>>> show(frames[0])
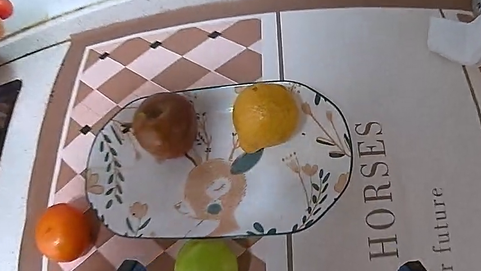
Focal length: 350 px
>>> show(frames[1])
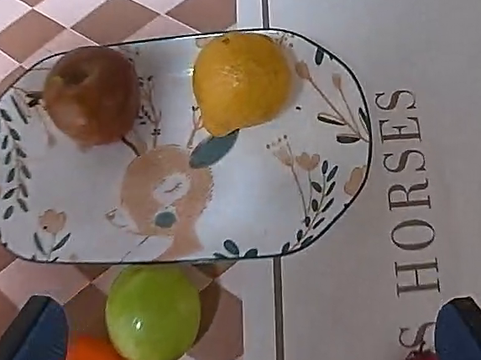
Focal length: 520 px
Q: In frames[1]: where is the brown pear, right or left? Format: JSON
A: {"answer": "left"}
